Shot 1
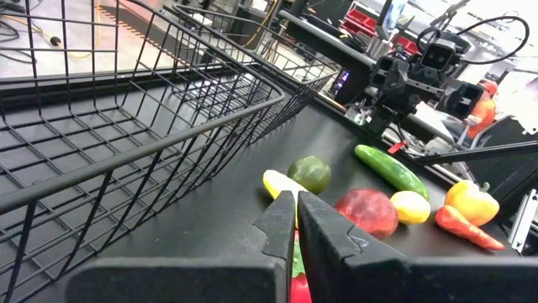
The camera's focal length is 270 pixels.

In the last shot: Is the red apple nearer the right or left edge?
right
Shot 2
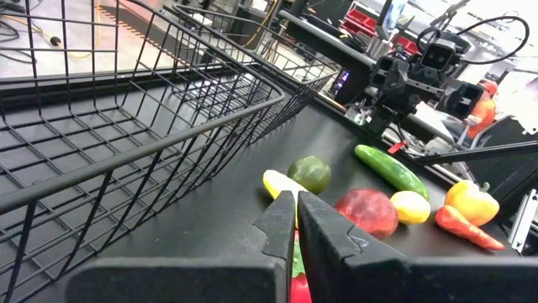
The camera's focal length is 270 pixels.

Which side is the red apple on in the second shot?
right
